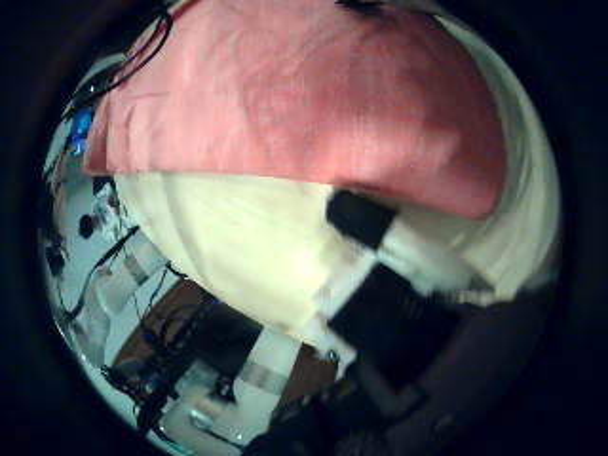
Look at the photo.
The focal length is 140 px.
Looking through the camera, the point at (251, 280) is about 15.1 cm away.
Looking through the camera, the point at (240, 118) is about 6.6 cm away.
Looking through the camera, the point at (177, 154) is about 9.5 cm away.
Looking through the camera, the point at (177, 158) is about 9.7 cm away.
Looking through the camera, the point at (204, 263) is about 18.0 cm away.
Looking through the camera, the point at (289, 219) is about 9.1 cm away.
